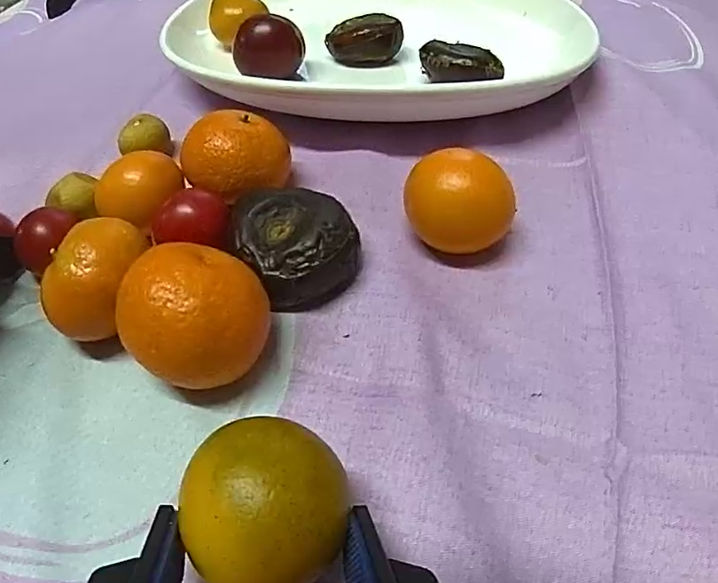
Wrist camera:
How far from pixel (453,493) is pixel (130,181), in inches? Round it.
6 in
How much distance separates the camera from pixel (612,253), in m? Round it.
0.19 m
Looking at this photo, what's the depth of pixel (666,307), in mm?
176 mm
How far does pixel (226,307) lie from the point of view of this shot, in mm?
143 mm
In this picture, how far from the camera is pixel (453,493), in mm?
137 mm
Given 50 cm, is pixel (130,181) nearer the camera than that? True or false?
True
